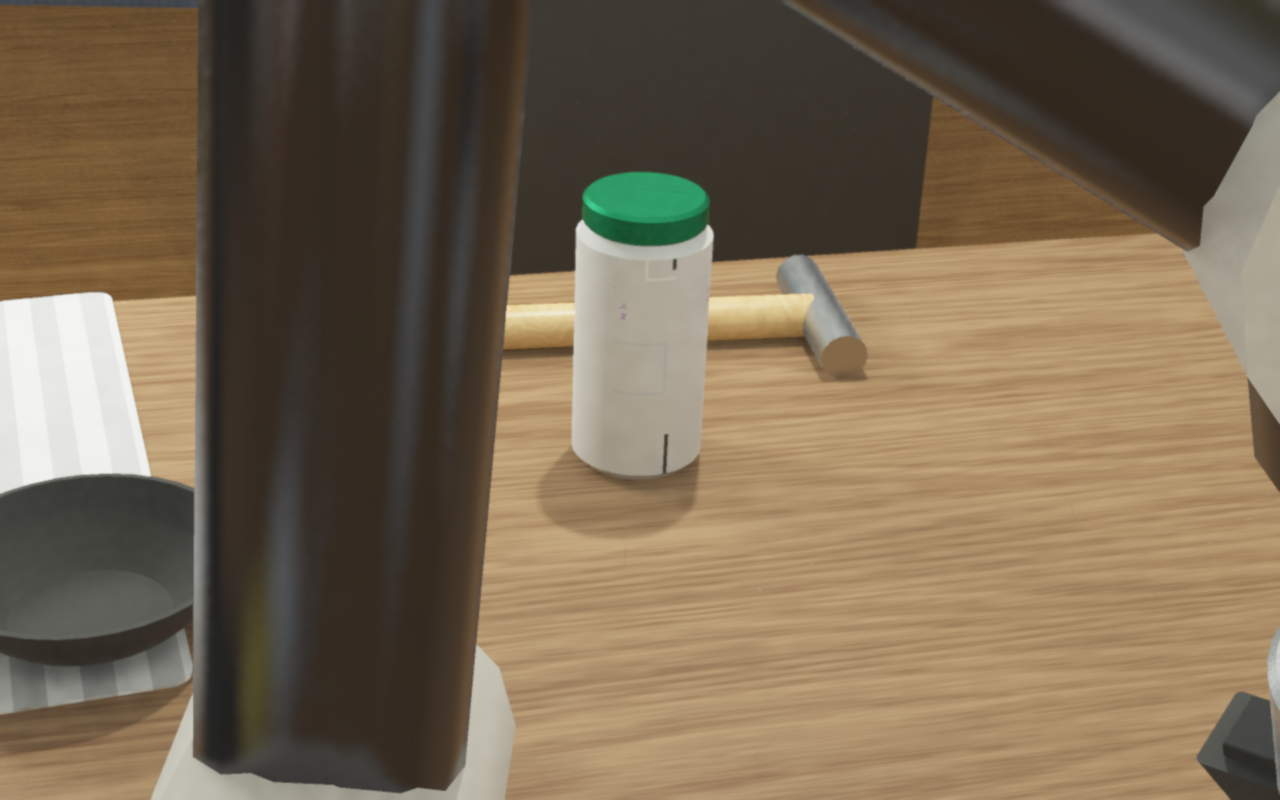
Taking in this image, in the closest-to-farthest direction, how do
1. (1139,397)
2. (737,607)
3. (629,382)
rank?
1. (737,607)
2. (629,382)
3. (1139,397)

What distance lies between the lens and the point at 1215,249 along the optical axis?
1.248 feet

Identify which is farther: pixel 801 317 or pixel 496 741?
pixel 801 317

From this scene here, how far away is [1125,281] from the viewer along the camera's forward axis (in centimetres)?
122.6

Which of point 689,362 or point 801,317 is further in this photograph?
point 801,317

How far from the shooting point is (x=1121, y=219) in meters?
2.98

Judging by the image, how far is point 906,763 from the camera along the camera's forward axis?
796 mm

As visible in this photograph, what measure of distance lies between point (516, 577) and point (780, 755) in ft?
0.56

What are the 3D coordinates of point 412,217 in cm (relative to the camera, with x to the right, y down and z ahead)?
(-5.0, -4.0, 43.3)

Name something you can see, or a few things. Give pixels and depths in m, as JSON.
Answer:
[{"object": "jar", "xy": [641, 324], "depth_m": 0.940}]

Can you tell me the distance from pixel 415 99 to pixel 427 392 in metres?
0.07

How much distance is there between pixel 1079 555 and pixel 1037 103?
58.7cm

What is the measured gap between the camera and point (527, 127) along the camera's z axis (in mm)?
2150

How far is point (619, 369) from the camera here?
0.95 metres

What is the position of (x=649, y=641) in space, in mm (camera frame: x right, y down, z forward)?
(4, 107, 864)

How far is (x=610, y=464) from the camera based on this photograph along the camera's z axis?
980 mm

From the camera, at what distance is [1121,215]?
9.838 ft

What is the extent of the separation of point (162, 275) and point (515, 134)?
231.6 cm
